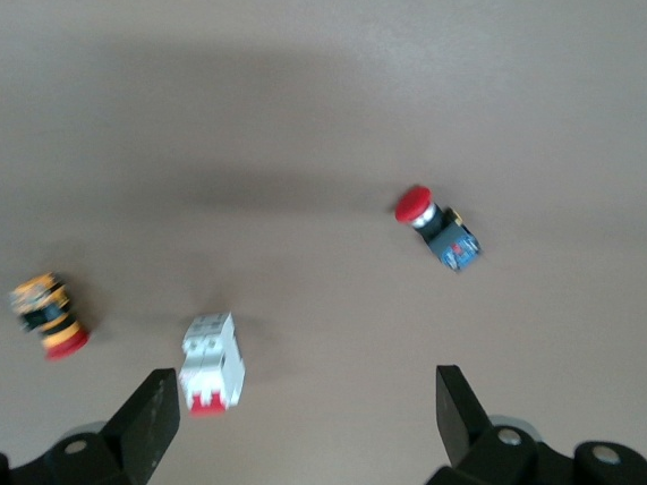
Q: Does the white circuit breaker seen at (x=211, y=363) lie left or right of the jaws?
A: left
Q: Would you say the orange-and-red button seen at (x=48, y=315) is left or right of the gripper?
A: left
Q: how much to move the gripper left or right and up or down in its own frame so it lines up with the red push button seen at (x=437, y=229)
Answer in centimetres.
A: 10.1 to the right, 2.2 up
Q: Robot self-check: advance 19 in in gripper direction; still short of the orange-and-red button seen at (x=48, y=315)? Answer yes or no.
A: no
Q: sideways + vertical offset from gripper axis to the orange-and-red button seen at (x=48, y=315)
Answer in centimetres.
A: 25.1 to the left, 6.0 down
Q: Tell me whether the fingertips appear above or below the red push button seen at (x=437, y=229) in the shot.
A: below
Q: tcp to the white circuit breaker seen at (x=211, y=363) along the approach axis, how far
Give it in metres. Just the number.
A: 0.213
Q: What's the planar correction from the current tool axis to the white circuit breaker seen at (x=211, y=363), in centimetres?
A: 9.7 to the left, 9.7 down
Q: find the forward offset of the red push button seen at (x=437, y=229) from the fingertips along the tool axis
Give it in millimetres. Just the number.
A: 217
